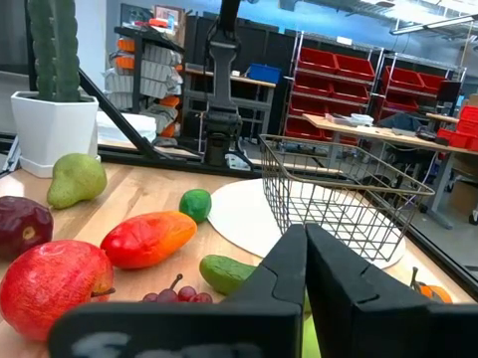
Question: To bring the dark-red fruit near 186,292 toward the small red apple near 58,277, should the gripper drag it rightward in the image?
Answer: No.

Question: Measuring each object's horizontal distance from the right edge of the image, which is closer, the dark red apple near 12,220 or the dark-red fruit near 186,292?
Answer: The dark-red fruit.

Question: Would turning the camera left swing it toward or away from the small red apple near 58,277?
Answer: Toward.

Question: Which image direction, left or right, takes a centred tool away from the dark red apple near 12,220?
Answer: Right.

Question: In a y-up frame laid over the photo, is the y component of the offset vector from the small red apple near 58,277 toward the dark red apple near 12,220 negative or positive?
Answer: Positive.

